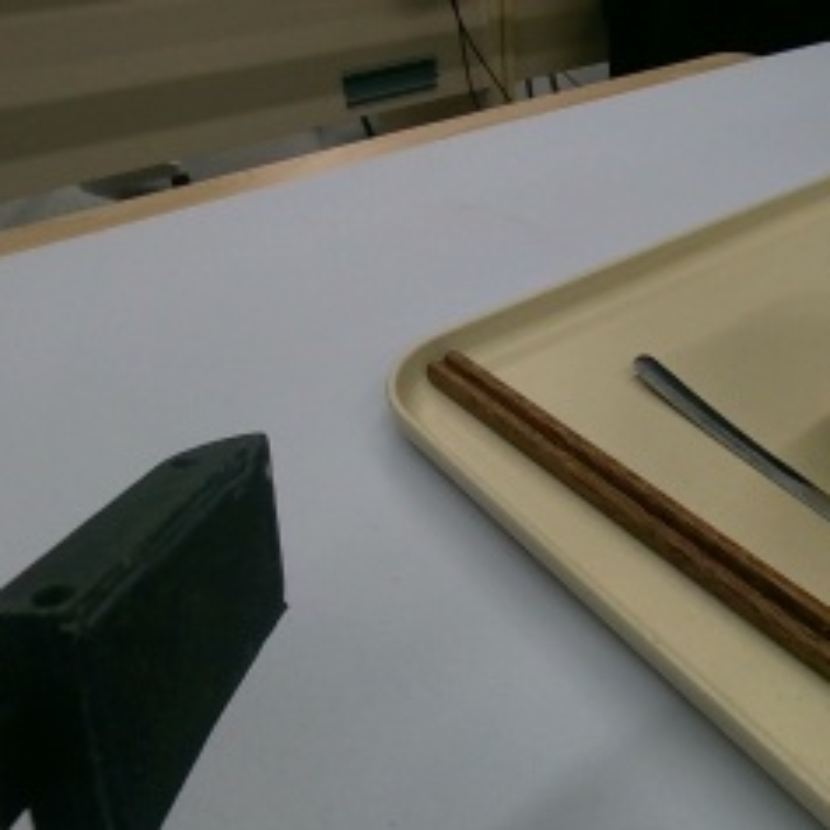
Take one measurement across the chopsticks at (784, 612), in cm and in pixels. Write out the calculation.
Physical size ≈ 1.2 cm
Edge pixels: (769, 635), (801, 589)
Size in pixels = √((801 − 769)² + (635 − 589)²) = 56 px
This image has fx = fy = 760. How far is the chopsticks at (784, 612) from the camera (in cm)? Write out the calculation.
Depth = focal length × physical size / size in pixels = 760 × 1.2 / 56 = 16.3 cm
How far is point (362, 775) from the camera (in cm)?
14.8
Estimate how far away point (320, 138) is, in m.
1.572
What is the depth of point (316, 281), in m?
0.316
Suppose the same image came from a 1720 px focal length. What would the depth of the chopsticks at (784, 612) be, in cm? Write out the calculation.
Depth = focal length × physical size / size in pixels = 1720 × 1.2 / 56 = 36.9 cm
